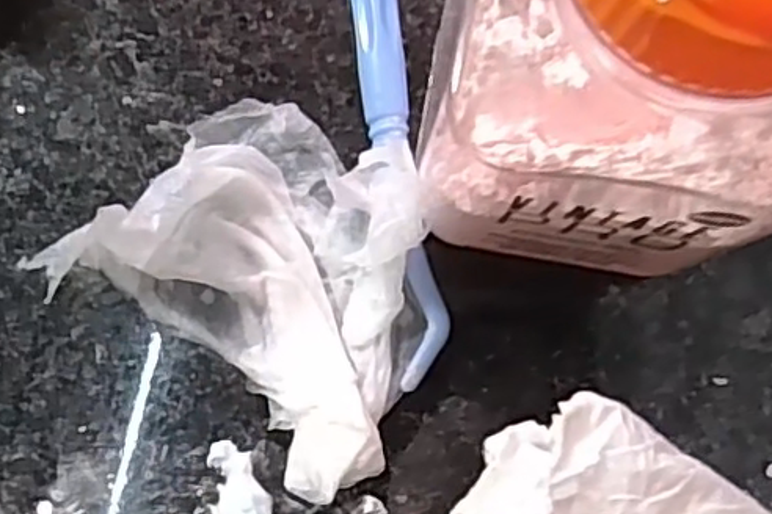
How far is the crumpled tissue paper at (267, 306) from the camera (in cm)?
12.3
